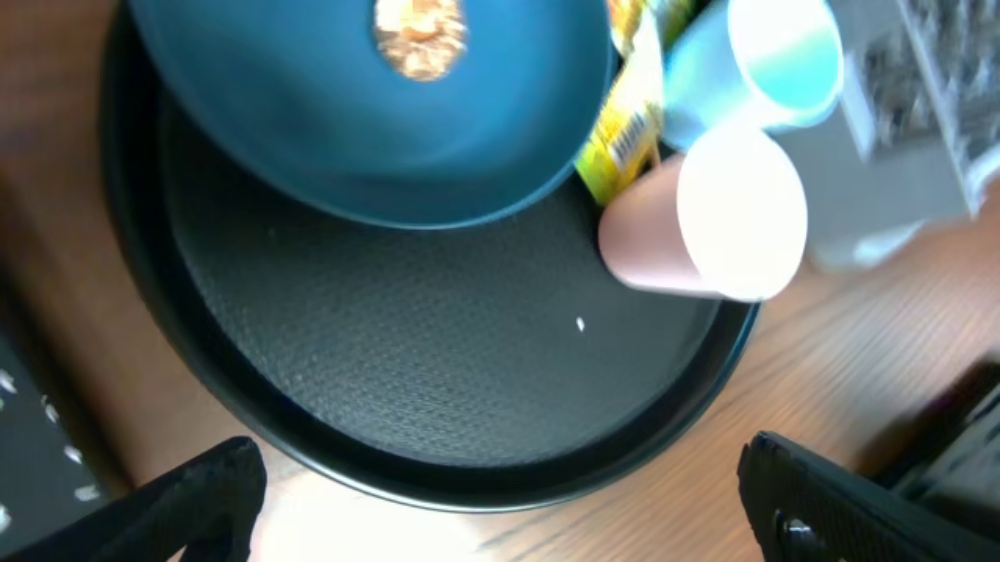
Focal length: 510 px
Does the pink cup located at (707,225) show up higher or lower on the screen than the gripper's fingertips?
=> The pink cup located at (707,225) is higher in the picture.
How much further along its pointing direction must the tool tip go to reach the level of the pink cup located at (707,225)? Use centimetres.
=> Approximately 14.7 centimetres.
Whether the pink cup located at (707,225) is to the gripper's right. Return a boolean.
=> true
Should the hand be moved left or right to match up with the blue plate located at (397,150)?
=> Left, as far as I can tell.
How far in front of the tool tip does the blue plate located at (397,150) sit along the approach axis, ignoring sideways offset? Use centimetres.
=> Something like 18.4 centimetres.
